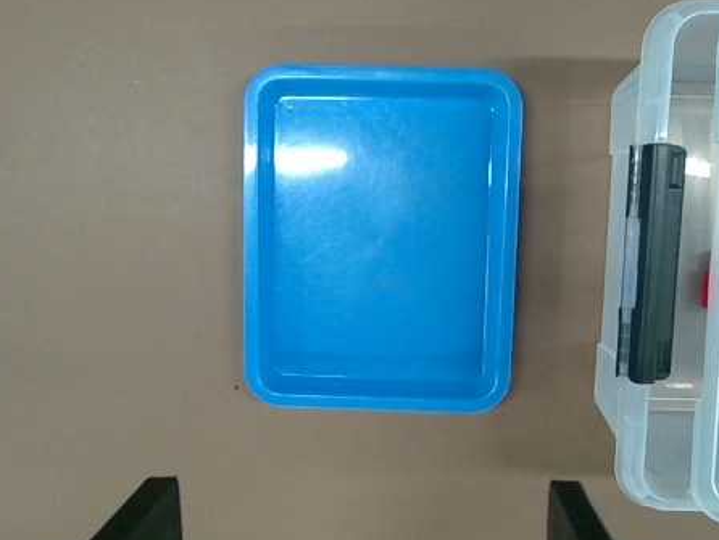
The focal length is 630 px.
| measured depth of the spot at (595,378) (m) | 0.63 |
| estimated depth of the handle located at (652,263) (m) | 0.45 |
| the blue tray located at (384,258)–the handle located at (652,263) distance (m) | 0.27 |
| depth of the blue tray located at (384,258) (m) | 0.64 |
